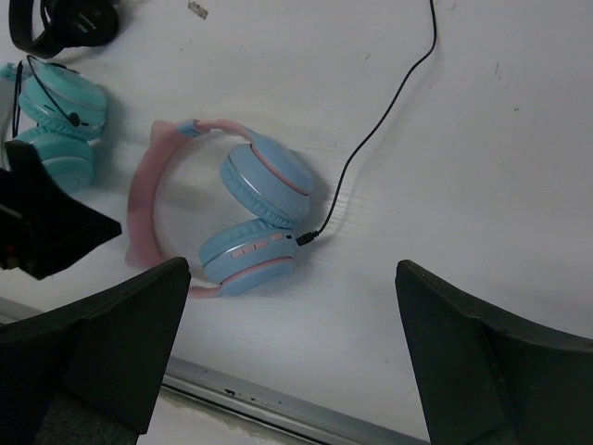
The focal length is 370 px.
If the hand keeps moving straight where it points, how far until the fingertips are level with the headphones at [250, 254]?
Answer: 8.8 cm more.
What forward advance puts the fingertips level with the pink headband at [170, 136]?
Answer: The pink headband at [170, 136] is 23.4 cm ahead.
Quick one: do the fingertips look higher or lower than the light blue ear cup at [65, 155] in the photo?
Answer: In the photo, the fingertips appear lower than the light blue ear cup at [65, 155].
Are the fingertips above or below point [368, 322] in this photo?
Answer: In the photo, the fingertips are above point [368, 322].
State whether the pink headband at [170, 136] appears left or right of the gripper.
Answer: Pretty sure it's left.
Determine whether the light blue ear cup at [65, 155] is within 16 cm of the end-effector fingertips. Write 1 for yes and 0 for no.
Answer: 0
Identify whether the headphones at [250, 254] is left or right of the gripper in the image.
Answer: The answer is left.
